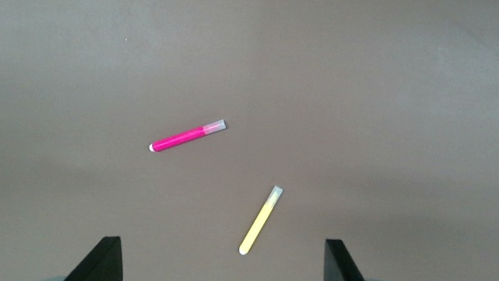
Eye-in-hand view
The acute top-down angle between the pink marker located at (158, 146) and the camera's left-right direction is 19°.
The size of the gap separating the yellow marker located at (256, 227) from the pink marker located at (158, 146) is 129 millimeters.
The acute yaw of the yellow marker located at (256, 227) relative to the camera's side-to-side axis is 61°.
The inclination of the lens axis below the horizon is 81°.
